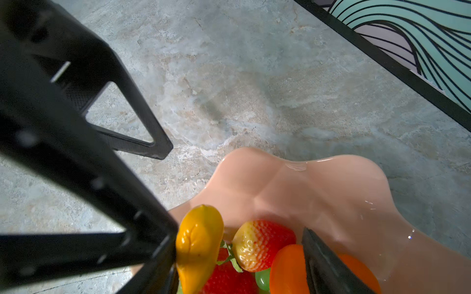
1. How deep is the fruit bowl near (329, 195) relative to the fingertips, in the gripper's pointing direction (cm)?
About 5.2 centimeters, forward only.
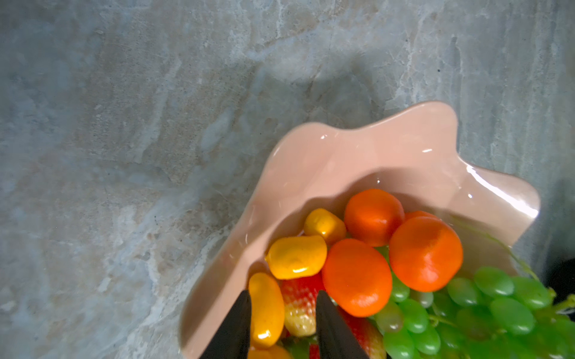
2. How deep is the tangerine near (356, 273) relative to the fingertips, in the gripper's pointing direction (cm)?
About 2.5 centimeters, forward only.
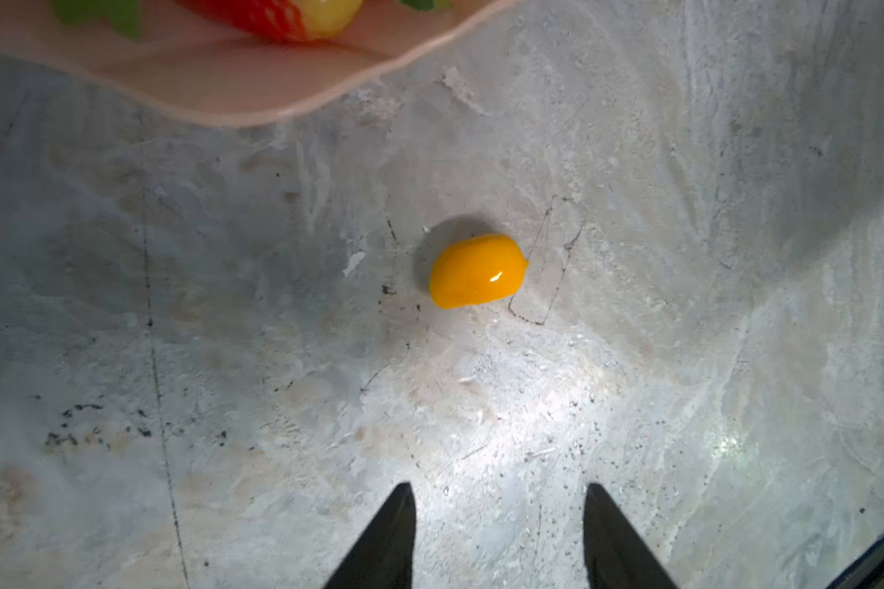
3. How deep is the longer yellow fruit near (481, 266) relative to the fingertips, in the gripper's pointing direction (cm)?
About 7.3 centimeters, forward only.
